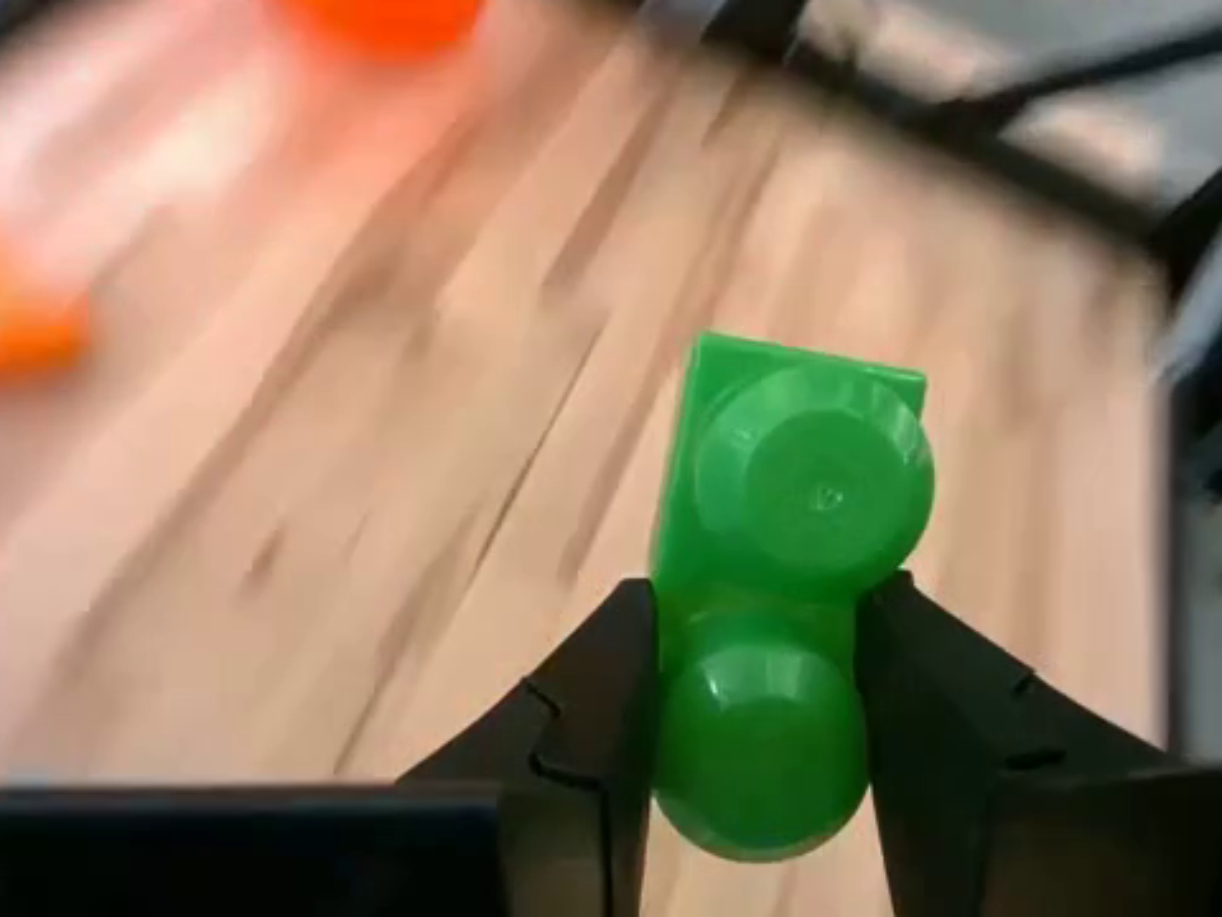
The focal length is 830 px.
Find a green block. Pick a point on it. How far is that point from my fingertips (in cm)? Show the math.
Where the fingertips would meet: pixel (742, 610), depth ~ 11.0 cm
Green block: pixel (798, 475), depth ~ 9.0 cm
Forward = object depth - fingertip depth = 9.0 - 11.0 = -2.0 cm
Right of the fingertips ~ 0.4 cm
Down from the fingertips ~ -1.8 cm
Distance = sqrt(forward**2 + right**2 + down**2) = sqrt((-2.0)**2 + 0.4**2 + (-1.8)**2) = 2.7 cm
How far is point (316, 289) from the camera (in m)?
0.43
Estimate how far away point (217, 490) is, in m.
0.37
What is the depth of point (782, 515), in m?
0.09
